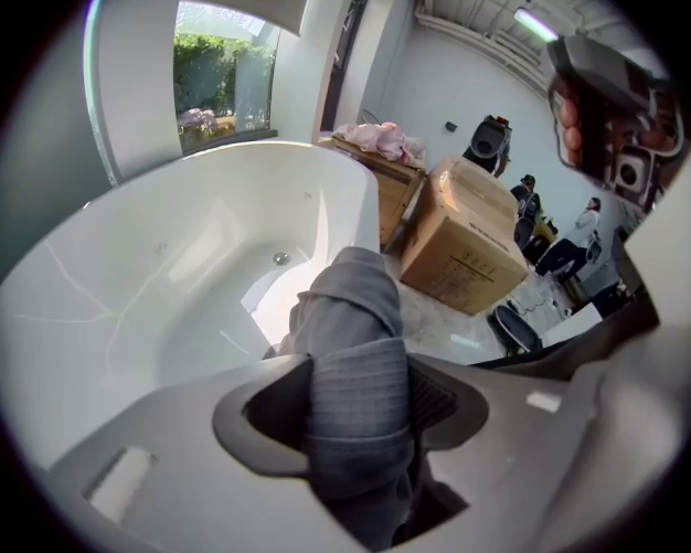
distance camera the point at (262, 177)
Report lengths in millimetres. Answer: 551
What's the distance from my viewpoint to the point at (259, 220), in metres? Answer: 0.646
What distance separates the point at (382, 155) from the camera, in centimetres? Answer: 61.6
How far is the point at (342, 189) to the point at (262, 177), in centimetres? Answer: 33.0
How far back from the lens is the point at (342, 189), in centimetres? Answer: 52.2
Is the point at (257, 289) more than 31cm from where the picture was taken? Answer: yes
